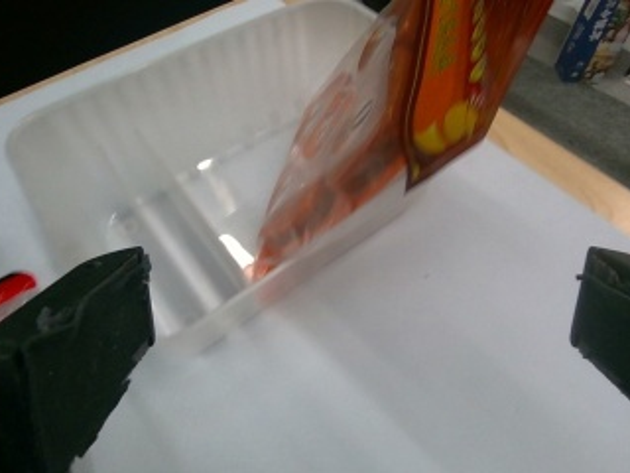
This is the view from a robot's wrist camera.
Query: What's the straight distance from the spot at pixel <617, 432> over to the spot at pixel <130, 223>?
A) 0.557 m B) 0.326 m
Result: B)
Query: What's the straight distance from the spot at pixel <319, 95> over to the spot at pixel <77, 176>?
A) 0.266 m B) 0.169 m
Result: B)
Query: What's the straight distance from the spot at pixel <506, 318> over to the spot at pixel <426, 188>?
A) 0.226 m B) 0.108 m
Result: B)
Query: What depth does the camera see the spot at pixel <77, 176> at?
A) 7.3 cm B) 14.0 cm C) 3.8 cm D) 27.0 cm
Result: D)
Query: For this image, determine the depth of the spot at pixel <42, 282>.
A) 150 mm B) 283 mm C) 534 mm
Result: B)
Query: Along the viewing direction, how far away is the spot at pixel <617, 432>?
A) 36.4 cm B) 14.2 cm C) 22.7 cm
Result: C)
